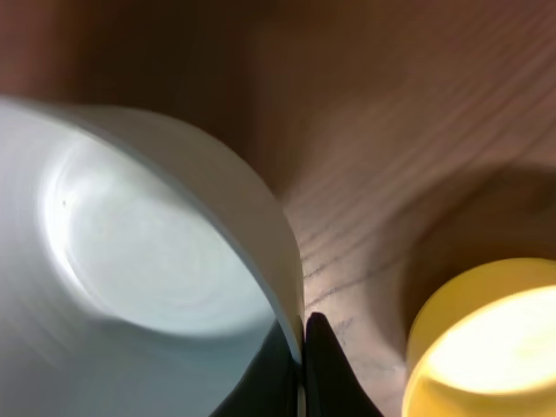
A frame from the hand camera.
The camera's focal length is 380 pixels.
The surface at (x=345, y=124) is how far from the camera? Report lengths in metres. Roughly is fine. approx. 0.17 metres
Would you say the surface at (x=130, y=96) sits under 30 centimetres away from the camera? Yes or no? yes
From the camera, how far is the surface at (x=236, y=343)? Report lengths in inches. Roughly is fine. approx. 6 inches
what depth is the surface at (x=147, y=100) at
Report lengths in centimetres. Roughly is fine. approx. 17 centimetres
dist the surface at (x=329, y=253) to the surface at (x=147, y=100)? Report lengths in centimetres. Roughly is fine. approx. 11 centimetres
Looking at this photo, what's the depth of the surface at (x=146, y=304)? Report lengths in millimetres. approx. 149 millimetres
